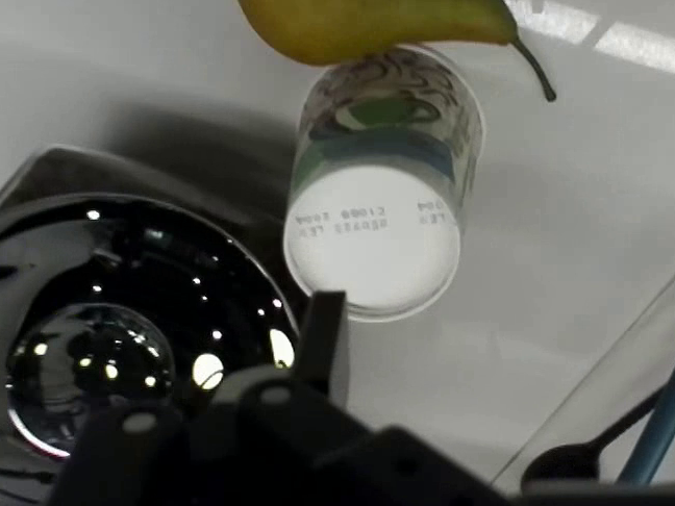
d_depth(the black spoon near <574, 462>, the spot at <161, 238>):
18 centimetres
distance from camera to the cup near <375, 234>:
25 centimetres
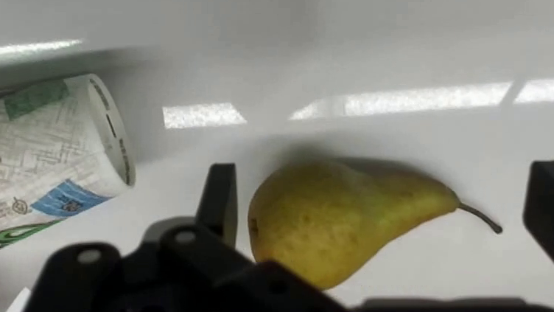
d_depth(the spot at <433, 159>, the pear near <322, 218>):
5 centimetres
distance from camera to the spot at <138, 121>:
30 centimetres
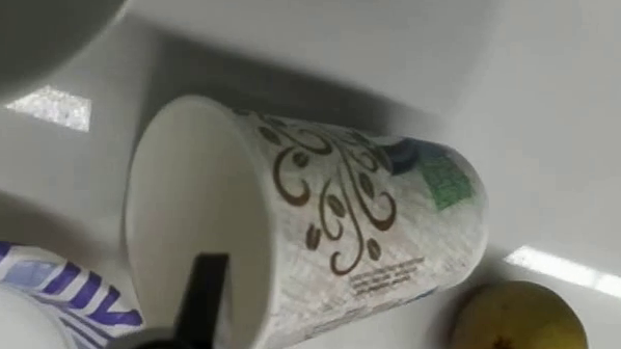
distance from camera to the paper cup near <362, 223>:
24 centimetres
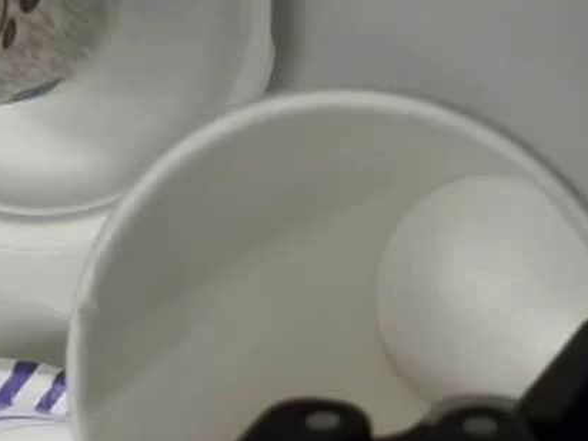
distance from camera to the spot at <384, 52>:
31 centimetres
